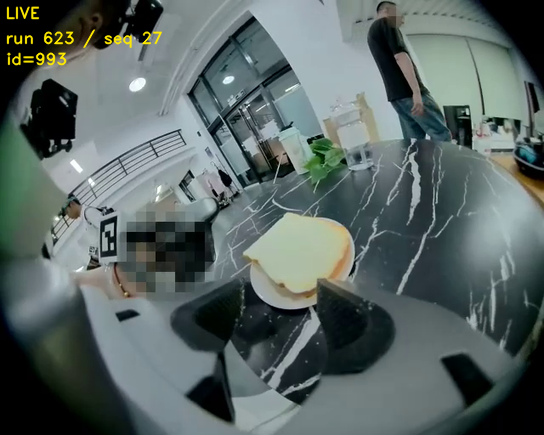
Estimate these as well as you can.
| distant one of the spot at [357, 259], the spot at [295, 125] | spot at [295, 125] |
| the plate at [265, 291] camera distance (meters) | 0.15 |
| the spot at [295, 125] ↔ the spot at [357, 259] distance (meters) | 3.61 |
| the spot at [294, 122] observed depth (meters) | 2.79 |
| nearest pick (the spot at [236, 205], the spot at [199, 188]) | spot at [236, 205] |
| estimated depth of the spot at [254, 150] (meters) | 3.76 |
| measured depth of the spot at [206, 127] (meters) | 3.80 |
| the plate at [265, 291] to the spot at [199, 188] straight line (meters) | 5.68 |
